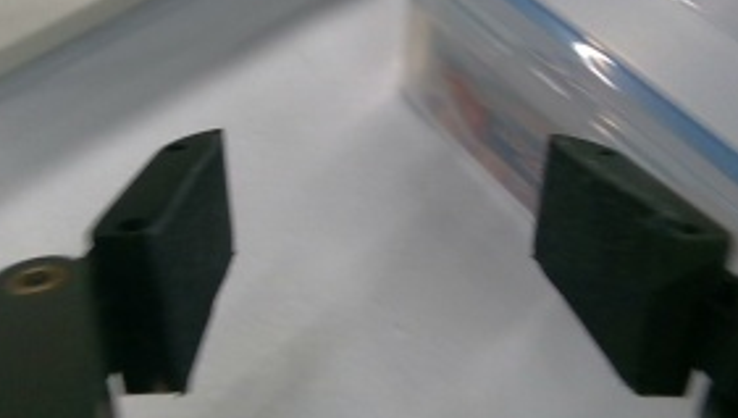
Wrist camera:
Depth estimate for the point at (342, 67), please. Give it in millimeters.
194 millimeters
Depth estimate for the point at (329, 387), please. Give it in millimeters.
146 millimeters
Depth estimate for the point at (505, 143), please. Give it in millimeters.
161 millimeters
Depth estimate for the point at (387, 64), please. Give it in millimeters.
195 millimeters
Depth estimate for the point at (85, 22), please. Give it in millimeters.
188 millimeters
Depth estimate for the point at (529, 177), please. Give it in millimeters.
162 millimeters
